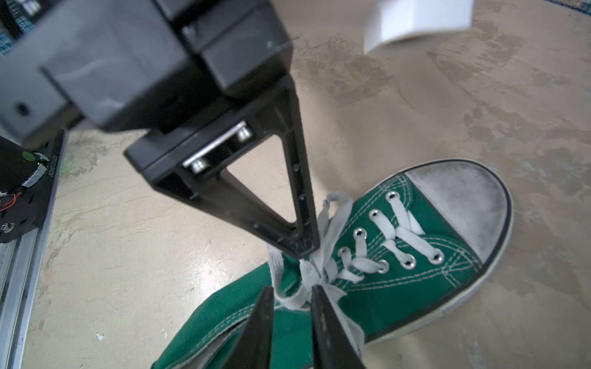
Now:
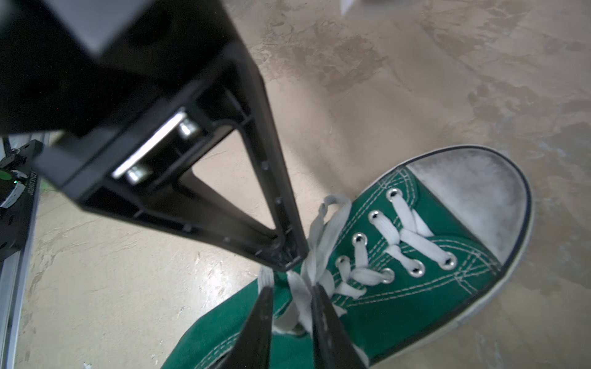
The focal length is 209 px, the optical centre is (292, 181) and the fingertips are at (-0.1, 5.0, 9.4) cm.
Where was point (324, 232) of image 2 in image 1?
[330, 225]
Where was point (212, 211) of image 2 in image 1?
[244, 201]
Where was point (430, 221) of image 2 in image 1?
[422, 221]
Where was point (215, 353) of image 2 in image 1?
[227, 322]
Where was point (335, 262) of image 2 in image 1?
[338, 251]
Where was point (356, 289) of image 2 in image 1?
[356, 275]
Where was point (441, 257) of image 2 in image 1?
[431, 253]
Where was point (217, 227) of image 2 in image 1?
[248, 214]
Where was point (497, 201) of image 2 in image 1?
[481, 207]
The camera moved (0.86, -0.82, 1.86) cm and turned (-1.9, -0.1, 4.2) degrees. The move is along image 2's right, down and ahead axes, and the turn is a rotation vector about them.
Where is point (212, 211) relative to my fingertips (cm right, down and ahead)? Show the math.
Same point in image 1: (244, 201)
Lens distortion: small
Without the rotation = (244, 201) rotated by (1.9, 0.1, -4.2) degrees = (246, 197)
Parallax in x = 246 - 212 = 34 px
Pixels from centre = 246 - 292 = -46 px
Depth = (focal length * move right - pixels from centre * move ahead) / parallax = (209 * 0.86 - (-46) * 1.86) / 34 = (179.74 - (-85.56)) / 34 = 265.3 / 34 = 7.8 cm
Right of the camera = (x - centre x) * depth / focal length = (212 - 292) * 7.8 / 209 = -3.0 cm
Down from the camera = (y - centre y) * depth / focal length = (211 - 181) * 7.8 / 209 = 1.1 cm
From the fingertips = (right, down, depth) - fingertips = (-3.0, 1.1, 7.8) - (-0.1, 5.0, 9.4) = (-2.9, -3.9, -1.6) cm
Is that point where the fingertips would close? no
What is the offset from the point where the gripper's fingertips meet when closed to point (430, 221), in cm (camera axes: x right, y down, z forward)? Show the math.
Same point in image 1: (422, 221)
Lens distortion: small
Without the rotation = (422, 221) rotated by (1.9, 0.1, -4.2) degrees = (424, 204)
Parallax in y = 204 - 221 = -17 px
Pixels from centre = 204 - 181 = 23 px
Depth = (focal length * move down - pixels from centre * move ahead) / parallax = (209 * (-0.82) - 23 * 1.86) / (-17) = (-171.38 - 42.78) / (-17) = -214.16 / (-17) = 12.6 cm
Right of the camera ≈ 8.4 cm
Down from the camera ≈ 2.2 cm
From the fingertips = (right, down, depth) - fingertips = (8.4, 2.2, 12.6) - (-0.1, 5.0, 9.4) = (8.5, -2.8, 3.2) cm
Is that point where the fingertips would close? no
